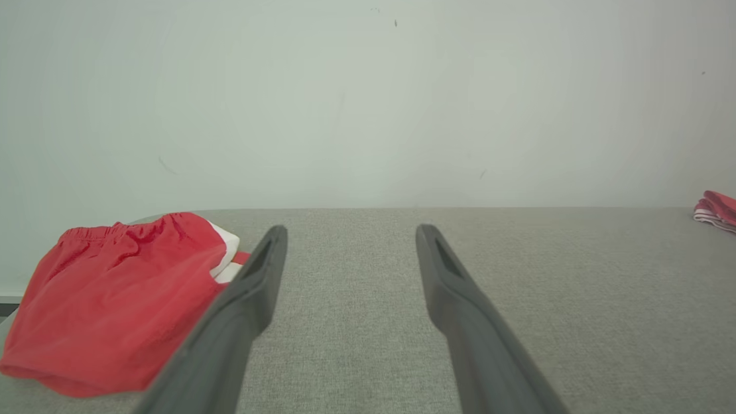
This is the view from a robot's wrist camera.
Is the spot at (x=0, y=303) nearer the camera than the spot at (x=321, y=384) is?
nope

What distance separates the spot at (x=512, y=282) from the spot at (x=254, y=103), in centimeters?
46.2 centimeters

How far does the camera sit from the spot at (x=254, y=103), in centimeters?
52.5 centimeters

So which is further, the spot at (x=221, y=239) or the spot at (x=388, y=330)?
the spot at (x=221, y=239)

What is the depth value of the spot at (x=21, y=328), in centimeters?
21.1 centimeters

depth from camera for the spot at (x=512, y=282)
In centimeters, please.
29.6 centimeters

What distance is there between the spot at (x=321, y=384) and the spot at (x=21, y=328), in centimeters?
23.7 centimeters

